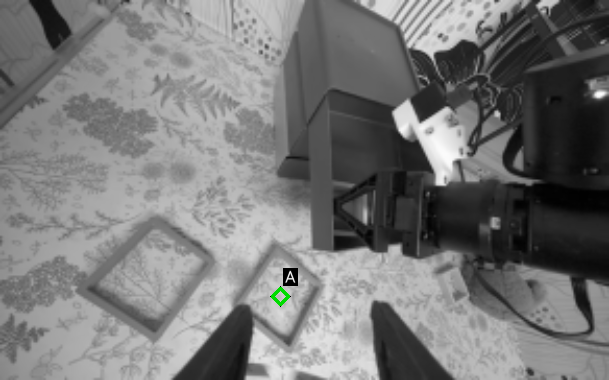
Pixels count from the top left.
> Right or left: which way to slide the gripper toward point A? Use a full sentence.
Compared with the jaws, point A is off to the left.
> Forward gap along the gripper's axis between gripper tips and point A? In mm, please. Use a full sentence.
The fingertips would come level with point A after a forward move of 183 millimeters.
